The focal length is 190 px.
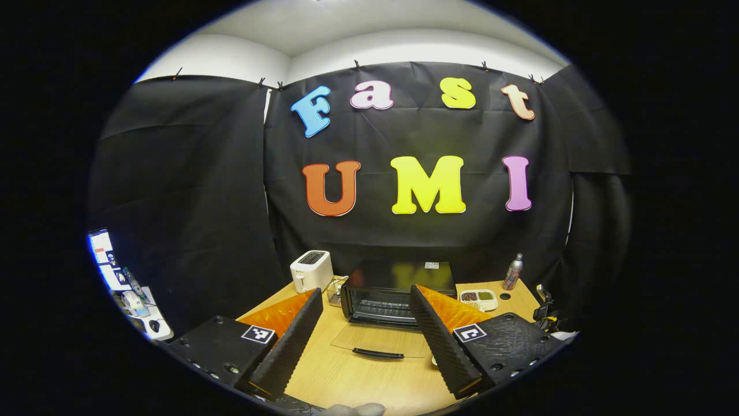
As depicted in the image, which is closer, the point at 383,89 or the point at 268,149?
the point at 383,89

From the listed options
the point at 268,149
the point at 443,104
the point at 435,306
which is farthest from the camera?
the point at 268,149

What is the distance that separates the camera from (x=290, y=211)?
0.921 metres

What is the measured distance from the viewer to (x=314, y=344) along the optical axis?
1.305ft

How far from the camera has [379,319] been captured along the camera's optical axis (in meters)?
0.488

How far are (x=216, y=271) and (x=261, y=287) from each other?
29.5cm

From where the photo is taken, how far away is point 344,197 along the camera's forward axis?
2.811 ft

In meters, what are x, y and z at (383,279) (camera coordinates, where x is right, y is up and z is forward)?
(0.044, -0.222, 0.496)

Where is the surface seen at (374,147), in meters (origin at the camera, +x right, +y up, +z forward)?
(0.034, 0.334, 0.800)

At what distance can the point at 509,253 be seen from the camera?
68.9 centimetres

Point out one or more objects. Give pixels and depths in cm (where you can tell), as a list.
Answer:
- oven [398, 286]: 45.5 cm
- table [369, 381]
- patterned label [512, 274]: 51.7 cm
- white two-slot toaster [312, 270]: 63.4 cm

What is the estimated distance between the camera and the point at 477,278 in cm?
74.2

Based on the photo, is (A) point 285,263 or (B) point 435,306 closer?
(B) point 435,306

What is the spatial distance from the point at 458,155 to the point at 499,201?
30.4cm

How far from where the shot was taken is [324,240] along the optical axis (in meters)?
0.899

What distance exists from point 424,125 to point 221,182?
100.8 centimetres

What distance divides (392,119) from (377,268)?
28.58 inches

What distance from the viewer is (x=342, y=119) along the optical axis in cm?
80.8
